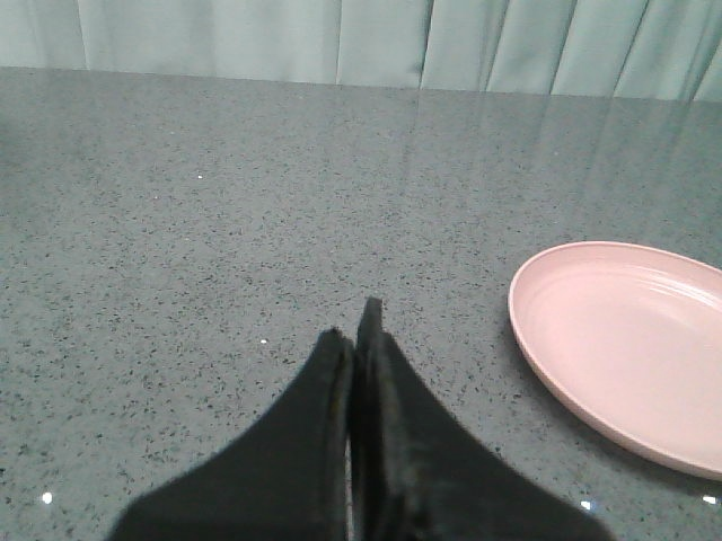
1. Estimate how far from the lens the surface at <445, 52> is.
About 745 mm
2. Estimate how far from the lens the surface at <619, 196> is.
About 544 mm
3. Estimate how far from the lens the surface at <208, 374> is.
About 317 mm
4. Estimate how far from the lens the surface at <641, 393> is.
About 326 mm
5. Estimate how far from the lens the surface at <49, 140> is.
About 548 mm
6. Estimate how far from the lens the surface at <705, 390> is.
About 333 mm
